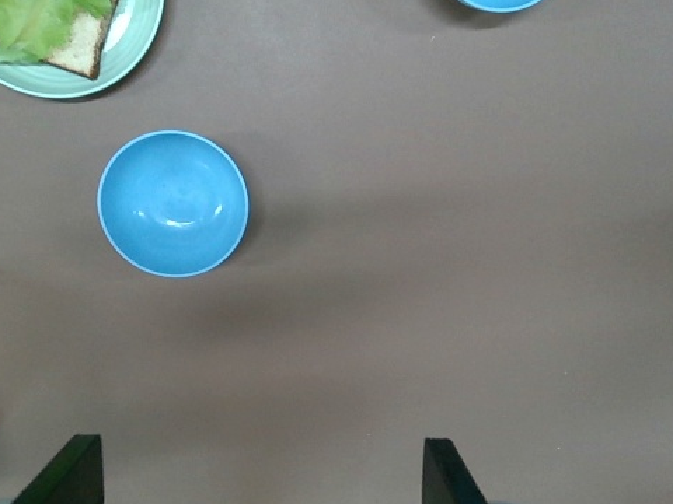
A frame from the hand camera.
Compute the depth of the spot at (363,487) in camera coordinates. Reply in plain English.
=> Roughly 640 millimetres from the viewpoint.
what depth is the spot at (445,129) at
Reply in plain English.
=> That's 545 millimetres.
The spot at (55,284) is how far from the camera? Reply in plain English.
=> 532 millimetres or so.
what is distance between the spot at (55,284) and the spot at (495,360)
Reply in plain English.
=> Somewhere around 477 millimetres.
